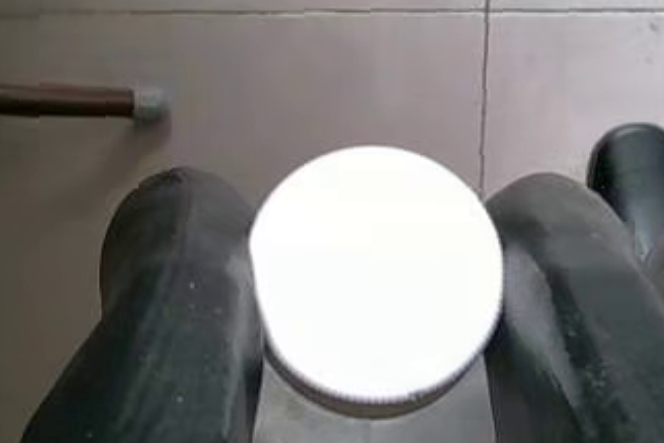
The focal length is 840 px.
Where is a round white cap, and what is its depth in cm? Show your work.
Pixel: (375, 251)
Edges: (376, 148), (376, 406)
Span in pixels = 406 - 148 = 258 px
Real span: about 2.8 cm
Distance = focal length * real span / span in pixels = 840 * 2.8 / 258 = 9.1 cm
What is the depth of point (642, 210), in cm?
60.1
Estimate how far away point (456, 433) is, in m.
0.107
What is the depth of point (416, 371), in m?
0.082
